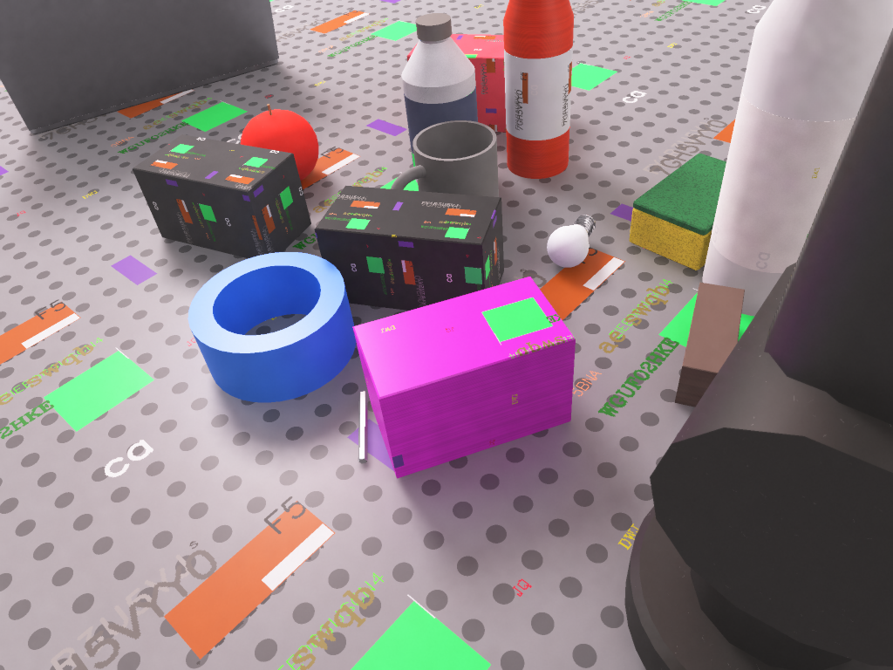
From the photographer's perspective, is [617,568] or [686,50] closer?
[617,568]

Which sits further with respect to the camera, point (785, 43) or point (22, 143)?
point (22, 143)

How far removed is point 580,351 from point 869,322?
1.025 feet

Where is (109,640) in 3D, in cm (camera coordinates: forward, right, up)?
(36.3, -17.7, -16.0)

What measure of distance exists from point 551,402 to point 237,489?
0.20 meters

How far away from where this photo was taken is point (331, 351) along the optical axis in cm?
47.7

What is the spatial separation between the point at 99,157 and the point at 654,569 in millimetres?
730

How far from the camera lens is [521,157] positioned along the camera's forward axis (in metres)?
0.65

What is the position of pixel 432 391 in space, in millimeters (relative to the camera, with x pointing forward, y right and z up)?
(382, -8, -31)

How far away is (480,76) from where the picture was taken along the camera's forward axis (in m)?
0.70

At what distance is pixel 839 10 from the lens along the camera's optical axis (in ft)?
1.20

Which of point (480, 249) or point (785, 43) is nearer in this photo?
point (785, 43)

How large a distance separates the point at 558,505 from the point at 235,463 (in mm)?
204

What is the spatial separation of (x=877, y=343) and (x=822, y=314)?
0.02m

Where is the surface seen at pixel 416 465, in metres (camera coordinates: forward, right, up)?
(0.419, -0.018, -0.079)

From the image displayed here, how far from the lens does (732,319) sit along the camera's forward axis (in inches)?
17.71

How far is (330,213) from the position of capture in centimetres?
51.8

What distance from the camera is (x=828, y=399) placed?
0.20 meters

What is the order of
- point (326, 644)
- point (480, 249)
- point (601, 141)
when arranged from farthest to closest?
point (601, 141)
point (480, 249)
point (326, 644)

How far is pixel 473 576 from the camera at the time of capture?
0.37 m

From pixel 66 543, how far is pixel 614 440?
334 millimetres

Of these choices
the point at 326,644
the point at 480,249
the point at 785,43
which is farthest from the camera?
the point at 480,249

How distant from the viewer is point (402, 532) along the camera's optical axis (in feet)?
1.30
